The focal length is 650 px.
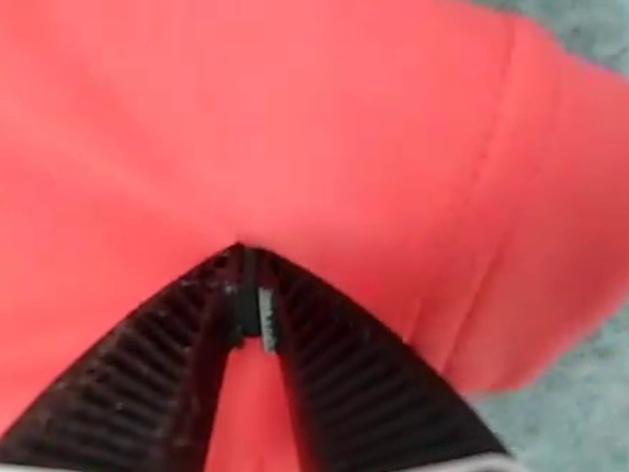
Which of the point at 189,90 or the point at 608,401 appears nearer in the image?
the point at 189,90

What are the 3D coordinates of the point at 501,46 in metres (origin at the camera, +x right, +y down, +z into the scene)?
(0.028, -0.029, 0.100)

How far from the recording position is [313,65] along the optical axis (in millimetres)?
101

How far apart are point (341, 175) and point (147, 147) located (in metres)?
0.03

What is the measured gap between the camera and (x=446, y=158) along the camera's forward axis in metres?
0.11

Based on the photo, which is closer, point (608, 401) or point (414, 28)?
point (414, 28)

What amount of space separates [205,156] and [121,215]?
2.0 centimetres

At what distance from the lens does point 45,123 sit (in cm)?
10.8

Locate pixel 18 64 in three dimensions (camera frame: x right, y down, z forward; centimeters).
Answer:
(-4.8, -2.8, 10.3)

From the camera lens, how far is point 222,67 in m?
0.10

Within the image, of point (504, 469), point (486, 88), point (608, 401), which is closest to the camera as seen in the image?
point (504, 469)

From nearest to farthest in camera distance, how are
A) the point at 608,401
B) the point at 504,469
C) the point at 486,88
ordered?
the point at 504,469 < the point at 486,88 < the point at 608,401

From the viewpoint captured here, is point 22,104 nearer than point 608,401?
Yes

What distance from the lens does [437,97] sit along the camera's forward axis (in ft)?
0.34

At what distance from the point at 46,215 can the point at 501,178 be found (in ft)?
0.26

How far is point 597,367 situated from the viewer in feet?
0.43

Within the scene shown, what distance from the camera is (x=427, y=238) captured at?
112 millimetres

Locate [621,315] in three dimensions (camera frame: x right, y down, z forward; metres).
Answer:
(0.057, 0.015, 0.126)

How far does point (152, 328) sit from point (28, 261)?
0.110ft

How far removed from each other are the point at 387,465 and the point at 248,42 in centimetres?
6.4

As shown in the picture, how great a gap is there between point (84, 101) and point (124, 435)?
0.174ft

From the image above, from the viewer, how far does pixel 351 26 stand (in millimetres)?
99

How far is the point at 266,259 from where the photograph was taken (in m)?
0.12
